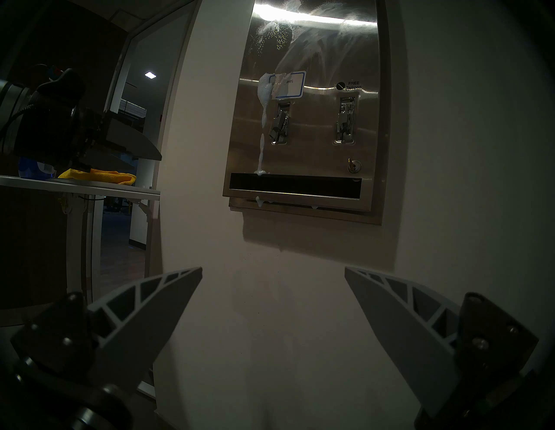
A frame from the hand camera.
**Question:** Which one is closer to the lens, the surface at (426, 59) or the surface at (203, 302), in this image?
**Answer:** the surface at (426, 59)

**Question:** What depth would a depth sensor at the camera report for the surface at (198, 72)?
**Answer:** ~59.2 centimeters

**Question:** The surface at (201, 188) — depth?
**Answer:** ~55.6 centimeters

**Question:** From this vantage point, how far off is the surface at (129, 269)?
**Answer:** ~253.2 centimeters

**Question:** Is distance camera to the surface at (240, 147) smaller than 30 centimeters?
**Answer:** no

**Question:** How far is the surface at (265, 80) from where the picture was taken?
**Answer:** ~42.7 centimeters

